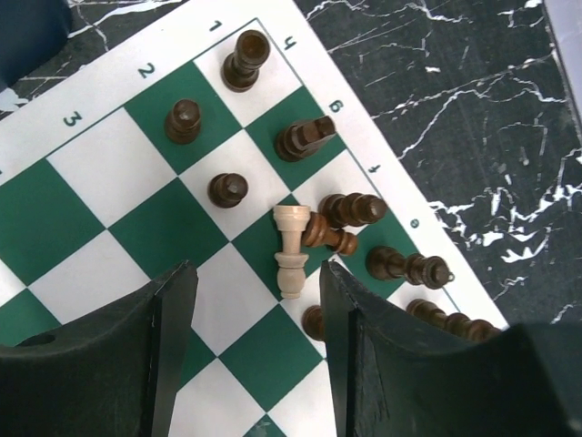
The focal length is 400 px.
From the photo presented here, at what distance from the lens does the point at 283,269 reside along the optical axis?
0.179 meters

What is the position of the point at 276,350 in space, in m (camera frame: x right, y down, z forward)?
(-0.007, 0.062, 0.184)

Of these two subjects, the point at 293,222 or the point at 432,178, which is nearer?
the point at 293,222

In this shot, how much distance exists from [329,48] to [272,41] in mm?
30

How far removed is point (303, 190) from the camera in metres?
0.189

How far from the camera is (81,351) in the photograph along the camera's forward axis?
0.202 ft

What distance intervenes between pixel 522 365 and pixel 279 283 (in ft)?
0.488

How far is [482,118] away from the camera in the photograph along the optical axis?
22.7 cm

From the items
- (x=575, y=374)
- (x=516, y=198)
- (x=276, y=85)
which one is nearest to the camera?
(x=575, y=374)

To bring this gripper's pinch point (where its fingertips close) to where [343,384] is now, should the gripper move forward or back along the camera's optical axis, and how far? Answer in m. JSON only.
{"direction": "back", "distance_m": 0.051}

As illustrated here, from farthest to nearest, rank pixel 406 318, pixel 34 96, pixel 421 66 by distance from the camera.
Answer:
1. pixel 421 66
2. pixel 34 96
3. pixel 406 318

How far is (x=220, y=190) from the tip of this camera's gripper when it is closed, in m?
0.034

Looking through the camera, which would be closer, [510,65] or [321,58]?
[321,58]

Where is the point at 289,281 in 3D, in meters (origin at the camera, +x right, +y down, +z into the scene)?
(-0.001, 0.029, 0.178)

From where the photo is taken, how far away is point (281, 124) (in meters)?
0.186

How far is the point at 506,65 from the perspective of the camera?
0.763 feet

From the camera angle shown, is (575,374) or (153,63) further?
(153,63)

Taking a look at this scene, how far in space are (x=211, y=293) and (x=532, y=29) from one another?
24.0 cm

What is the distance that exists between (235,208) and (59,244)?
0.242ft

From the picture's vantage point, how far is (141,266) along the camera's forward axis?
6.51 inches

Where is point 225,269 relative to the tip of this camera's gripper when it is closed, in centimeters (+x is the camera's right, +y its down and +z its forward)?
(-1.6, 0.4, 2.8)

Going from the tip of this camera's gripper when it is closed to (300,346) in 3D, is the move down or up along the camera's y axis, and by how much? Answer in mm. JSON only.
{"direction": "down", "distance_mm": 42}

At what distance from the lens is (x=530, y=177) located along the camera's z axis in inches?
9.36

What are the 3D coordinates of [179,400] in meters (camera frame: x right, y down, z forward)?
(-0.049, 0.080, 0.170)

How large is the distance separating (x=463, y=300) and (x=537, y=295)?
0.056m

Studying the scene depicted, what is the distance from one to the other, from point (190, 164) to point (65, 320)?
82mm

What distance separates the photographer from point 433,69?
216 millimetres
